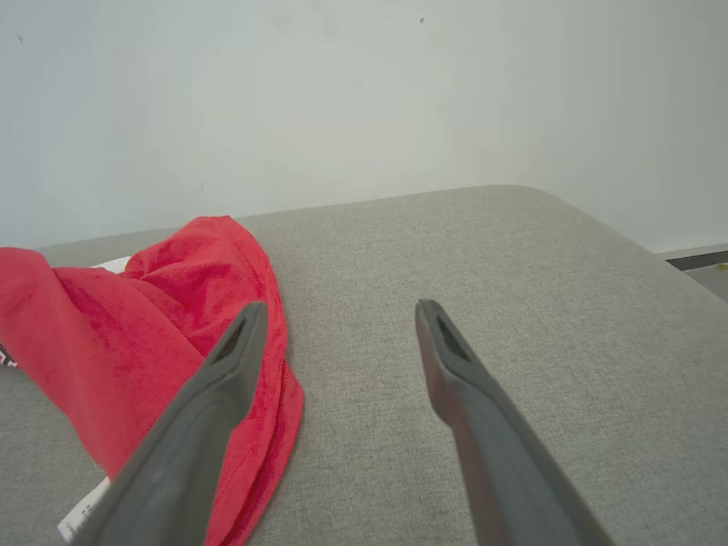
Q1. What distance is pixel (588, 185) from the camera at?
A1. ~0.735 metres

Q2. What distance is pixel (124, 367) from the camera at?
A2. ~0.193 metres

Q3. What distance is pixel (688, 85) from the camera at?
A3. ~0.665 metres

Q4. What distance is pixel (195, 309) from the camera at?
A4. ~0.252 metres

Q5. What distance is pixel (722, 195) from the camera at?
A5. ~0.785 metres

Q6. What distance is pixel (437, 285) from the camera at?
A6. ~0.306 metres

